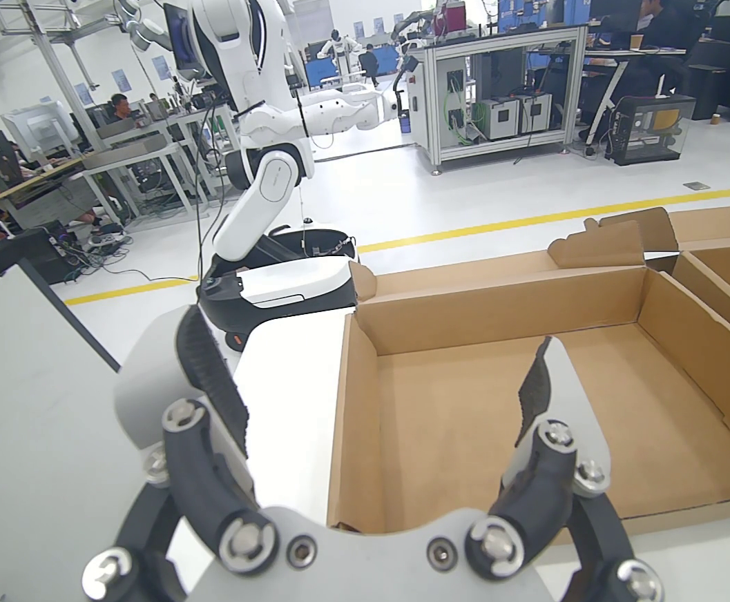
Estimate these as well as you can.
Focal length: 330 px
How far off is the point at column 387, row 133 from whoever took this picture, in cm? Approximately 429.5 centimetres.
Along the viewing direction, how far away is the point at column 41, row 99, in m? Approximately 4.022 metres.
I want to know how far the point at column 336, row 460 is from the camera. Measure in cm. Approximately 21.4 centimetres.
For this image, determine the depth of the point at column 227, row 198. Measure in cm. Approximately 342.9 centimetres.
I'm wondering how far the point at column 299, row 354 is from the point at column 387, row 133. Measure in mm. Approximately 4473 millimetres.
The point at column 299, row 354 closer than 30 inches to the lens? Yes.
